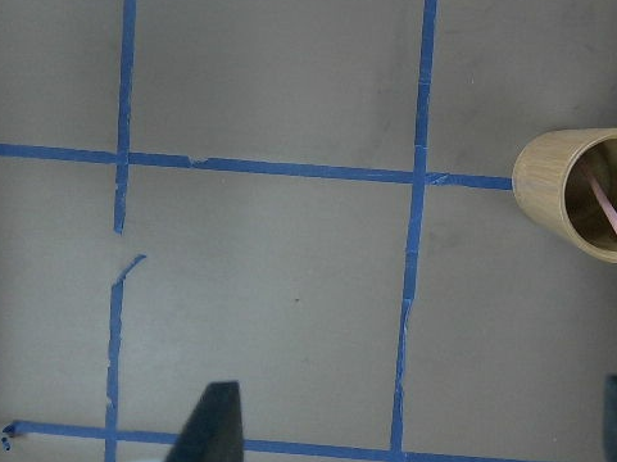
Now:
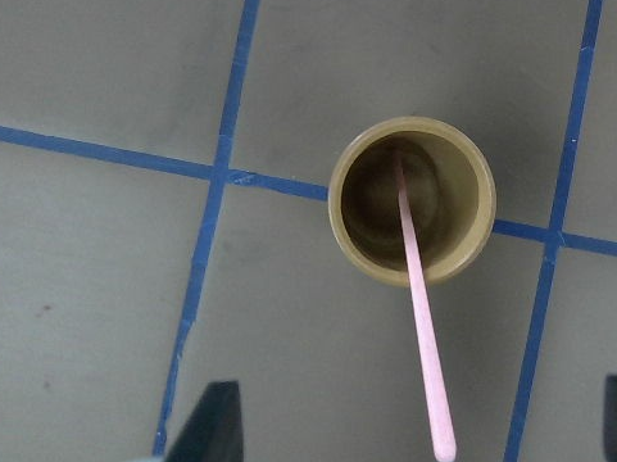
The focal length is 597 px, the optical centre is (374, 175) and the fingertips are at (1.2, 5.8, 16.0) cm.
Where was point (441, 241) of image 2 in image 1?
out of view
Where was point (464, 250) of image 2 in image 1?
out of view
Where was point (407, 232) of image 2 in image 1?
[612, 217]
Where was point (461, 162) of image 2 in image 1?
out of view
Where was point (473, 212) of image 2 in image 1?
out of view
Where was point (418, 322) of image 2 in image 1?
out of view
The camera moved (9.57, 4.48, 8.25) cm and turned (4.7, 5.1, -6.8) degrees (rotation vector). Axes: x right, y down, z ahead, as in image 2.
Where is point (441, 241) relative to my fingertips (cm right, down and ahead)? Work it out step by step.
Same point in image 1: out of view, so can't triangulate
Estimated depth ≈ 33.9 cm
Right of the camera = (x - centre x) * depth / focal length = (441 - 374) * 33.9 / 597 = 3.8 cm
Down from the camera = (y - centre y) * depth / focal length = (241 - 175) * 33.9 / 597 = 3.7 cm
Offset = (right, down, depth) - fingertips = (3.8, 3.7, 33.9) - (1.2, 5.8, 16.0) = (2.6, -2.1, 17.9) cm
Would the fingertips close on that exact spot? no
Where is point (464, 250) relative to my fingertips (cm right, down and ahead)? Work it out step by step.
Same point in image 1: out of view, so can't triangulate
Estimated depth ≈ 29.1 cm
Right of the camera = (x - centre x) * depth / focal length = (464 - 374) * 29.1 / 597 = 4.4 cm
Down from the camera = (y - centre y) * depth / focal length = (250 - 175) * 29.1 / 597 = 3.7 cm
Offset = (right, down, depth) - fingertips = (4.4, 3.7, 29.1) - (1.2, 5.8, 16.0) = (3.2, -2.1, 13.1) cm
Would the fingertips close on that exact spot? no
